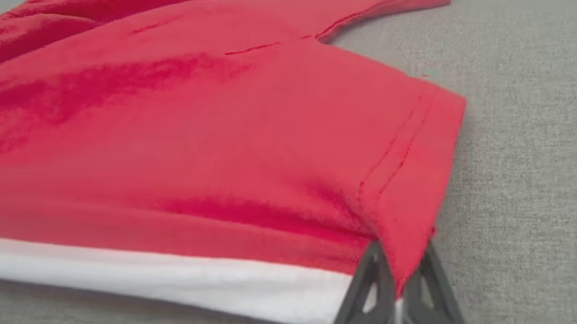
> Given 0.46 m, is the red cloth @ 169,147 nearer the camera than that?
yes
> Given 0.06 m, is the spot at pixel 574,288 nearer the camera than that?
no
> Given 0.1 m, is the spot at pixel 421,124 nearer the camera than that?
no
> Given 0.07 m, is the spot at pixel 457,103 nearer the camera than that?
no
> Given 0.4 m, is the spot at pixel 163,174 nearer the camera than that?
yes
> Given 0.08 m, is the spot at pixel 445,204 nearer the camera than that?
no
